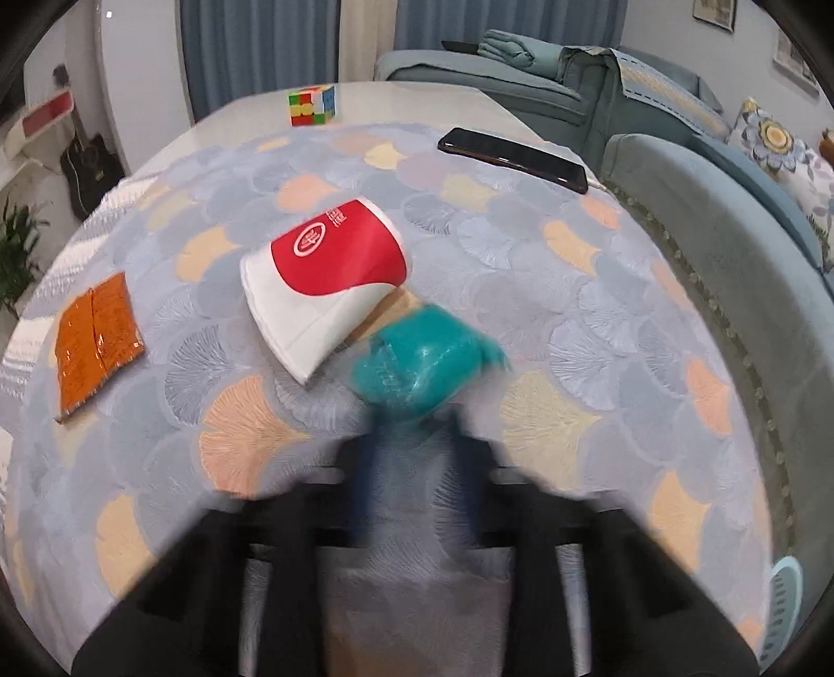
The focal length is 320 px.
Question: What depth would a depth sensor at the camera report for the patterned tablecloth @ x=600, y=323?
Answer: Looks like 16.9 cm.

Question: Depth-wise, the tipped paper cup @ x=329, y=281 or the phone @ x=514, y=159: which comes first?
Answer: It looks like the tipped paper cup is nearer.

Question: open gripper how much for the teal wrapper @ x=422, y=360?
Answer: Just about 5.1 cm.

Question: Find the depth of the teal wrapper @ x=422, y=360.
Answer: It's roughly 11.7 cm from the lens.

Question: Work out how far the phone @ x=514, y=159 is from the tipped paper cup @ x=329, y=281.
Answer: They're about 26.3 cm apart.

